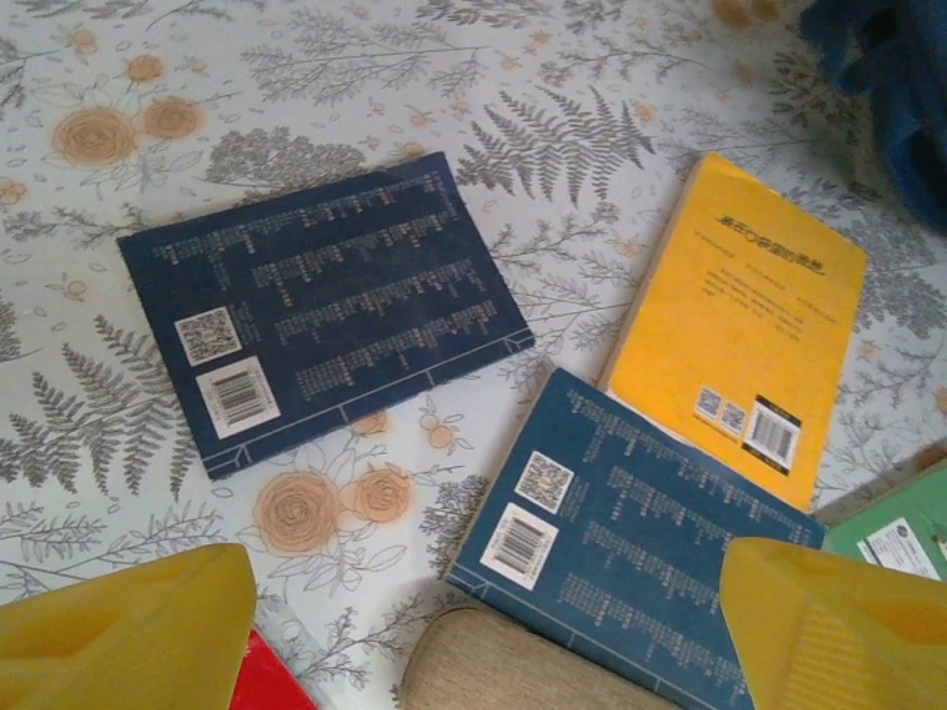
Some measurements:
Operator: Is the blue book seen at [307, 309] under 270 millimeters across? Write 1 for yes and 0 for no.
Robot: 1
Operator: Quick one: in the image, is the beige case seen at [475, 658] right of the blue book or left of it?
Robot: right
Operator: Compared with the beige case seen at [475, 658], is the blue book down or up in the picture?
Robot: up
